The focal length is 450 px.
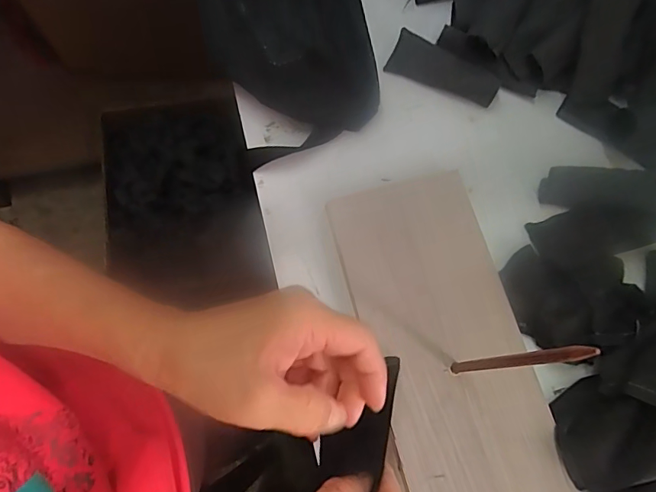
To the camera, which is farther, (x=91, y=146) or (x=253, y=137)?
(x=91, y=146)

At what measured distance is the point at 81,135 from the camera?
3.628 feet

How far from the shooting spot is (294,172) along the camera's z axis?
0.398m

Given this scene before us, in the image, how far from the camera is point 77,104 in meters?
1.107

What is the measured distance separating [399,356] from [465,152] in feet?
0.663

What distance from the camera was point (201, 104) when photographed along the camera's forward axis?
0.910 metres

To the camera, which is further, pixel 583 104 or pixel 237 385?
pixel 583 104

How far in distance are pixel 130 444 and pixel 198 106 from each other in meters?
0.749

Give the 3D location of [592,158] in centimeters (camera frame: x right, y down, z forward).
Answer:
(24.0, -8.0, 41.1)

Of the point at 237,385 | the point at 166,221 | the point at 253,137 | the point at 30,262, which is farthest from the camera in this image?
the point at 166,221

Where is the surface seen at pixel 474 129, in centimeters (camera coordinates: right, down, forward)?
(13.8, -11.0, 42.5)

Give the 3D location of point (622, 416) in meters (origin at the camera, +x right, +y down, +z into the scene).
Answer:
(0.210, 0.122, 0.322)

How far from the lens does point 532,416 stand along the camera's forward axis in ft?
1.096

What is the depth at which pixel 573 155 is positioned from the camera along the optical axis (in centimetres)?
41.4

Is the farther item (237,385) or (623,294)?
(623,294)

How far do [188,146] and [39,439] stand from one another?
74.1 cm

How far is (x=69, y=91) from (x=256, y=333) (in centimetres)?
115.4

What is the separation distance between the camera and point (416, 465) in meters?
0.320

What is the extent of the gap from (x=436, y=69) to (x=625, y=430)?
337mm

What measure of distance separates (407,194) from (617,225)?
17.7 centimetres

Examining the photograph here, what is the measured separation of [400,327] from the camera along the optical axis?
345mm

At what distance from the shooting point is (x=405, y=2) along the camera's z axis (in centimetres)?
46.1

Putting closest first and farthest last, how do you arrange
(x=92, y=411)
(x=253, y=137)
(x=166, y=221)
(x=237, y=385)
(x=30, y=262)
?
(x=237, y=385)
(x=30, y=262)
(x=92, y=411)
(x=253, y=137)
(x=166, y=221)
